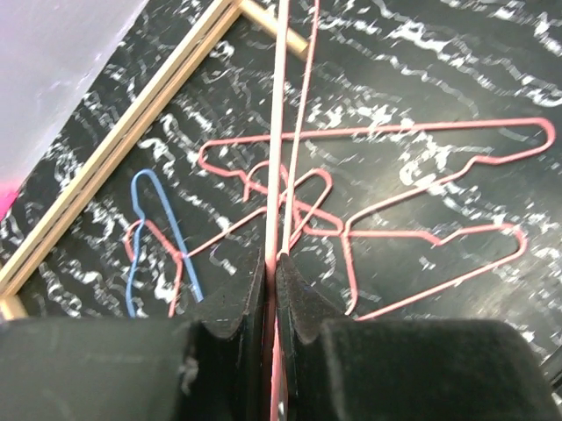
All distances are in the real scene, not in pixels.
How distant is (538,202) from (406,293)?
0.512 feet

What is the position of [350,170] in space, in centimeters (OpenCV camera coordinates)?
(8.9, -4.9, 40.1)

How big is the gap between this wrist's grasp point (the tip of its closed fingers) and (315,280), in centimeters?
26.2

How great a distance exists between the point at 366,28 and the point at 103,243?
47.1cm

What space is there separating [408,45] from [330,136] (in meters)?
0.137

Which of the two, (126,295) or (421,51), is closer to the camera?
(421,51)

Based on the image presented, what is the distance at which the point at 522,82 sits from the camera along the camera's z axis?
0.351m

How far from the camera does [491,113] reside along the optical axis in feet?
1.172

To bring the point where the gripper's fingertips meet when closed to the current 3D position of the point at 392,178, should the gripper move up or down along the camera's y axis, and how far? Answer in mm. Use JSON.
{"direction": "up", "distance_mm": 57}

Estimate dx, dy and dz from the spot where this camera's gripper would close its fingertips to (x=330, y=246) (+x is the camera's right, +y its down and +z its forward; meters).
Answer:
(0.066, 0.019, 0.249)

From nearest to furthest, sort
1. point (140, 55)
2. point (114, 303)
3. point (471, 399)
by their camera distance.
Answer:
point (471, 399), point (114, 303), point (140, 55)

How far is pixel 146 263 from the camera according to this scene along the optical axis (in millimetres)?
485

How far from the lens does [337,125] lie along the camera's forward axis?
41.4 cm

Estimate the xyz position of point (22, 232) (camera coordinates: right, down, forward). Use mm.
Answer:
(-434, 35, 585)

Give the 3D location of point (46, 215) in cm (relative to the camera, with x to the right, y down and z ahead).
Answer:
(-33.7, 0.4, 50.5)

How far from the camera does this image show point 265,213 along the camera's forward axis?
0.432 meters

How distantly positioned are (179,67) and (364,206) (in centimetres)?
31.7

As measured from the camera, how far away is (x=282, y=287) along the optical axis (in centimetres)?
9.9

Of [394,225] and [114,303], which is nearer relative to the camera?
[394,225]

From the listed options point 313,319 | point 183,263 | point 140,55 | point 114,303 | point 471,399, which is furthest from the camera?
point 140,55

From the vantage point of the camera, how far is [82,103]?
57.5 centimetres

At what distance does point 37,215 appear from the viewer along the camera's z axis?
1.896 feet

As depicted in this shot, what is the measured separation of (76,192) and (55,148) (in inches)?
5.62

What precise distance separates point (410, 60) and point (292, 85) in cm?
14.2

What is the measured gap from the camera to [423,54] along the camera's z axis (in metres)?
0.389

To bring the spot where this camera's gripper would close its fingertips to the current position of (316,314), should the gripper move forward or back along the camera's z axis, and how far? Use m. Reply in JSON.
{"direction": "back", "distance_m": 0.070}
